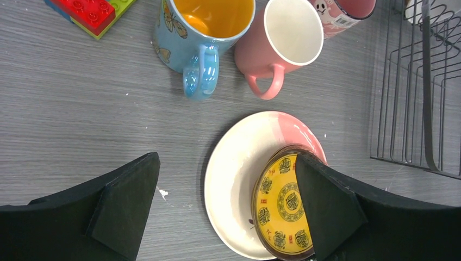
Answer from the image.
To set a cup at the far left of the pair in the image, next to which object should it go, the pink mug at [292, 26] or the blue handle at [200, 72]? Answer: The blue handle
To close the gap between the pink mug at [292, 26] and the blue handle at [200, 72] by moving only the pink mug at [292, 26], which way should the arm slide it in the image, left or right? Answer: Left
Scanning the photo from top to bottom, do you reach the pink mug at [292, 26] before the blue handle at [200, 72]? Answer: Yes
